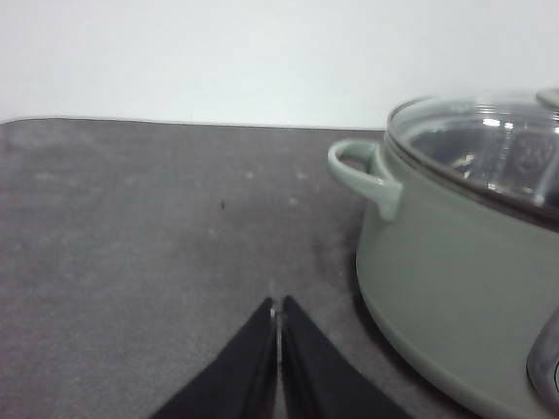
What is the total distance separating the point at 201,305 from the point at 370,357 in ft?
0.42

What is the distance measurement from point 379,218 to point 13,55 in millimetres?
644

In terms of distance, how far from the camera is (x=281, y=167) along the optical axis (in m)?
0.59

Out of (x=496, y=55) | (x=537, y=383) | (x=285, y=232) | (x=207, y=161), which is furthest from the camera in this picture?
(x=496, y=55)

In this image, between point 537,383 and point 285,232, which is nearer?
point 537,383

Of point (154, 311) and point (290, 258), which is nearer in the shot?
point (154, 311)

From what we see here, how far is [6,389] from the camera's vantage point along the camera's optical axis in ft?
0.87

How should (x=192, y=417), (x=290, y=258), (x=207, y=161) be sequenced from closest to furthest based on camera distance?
(x=192, y=417) → (x=290, y=258) → (x=207, y=161)

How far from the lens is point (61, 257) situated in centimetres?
38.3

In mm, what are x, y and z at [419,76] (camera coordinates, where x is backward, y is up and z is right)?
(-718, 217, 229)

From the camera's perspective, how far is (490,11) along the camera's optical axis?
673 mm

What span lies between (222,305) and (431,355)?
15.8 centimetres

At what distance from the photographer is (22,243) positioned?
40.0 cm

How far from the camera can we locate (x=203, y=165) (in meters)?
0.58

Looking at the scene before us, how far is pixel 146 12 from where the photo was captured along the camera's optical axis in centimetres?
64.7

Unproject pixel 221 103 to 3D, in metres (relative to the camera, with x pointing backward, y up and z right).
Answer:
(-0.719, 0.172, -0.094)

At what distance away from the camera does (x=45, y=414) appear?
25.1 cm

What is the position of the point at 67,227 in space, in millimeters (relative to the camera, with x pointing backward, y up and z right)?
(-426, -17, -201)

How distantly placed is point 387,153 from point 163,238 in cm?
23.7

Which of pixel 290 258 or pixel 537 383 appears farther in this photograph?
pixel 290 258

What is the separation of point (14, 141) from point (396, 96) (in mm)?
579

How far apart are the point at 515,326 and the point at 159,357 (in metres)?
0.21

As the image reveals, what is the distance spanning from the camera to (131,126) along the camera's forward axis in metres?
0.70
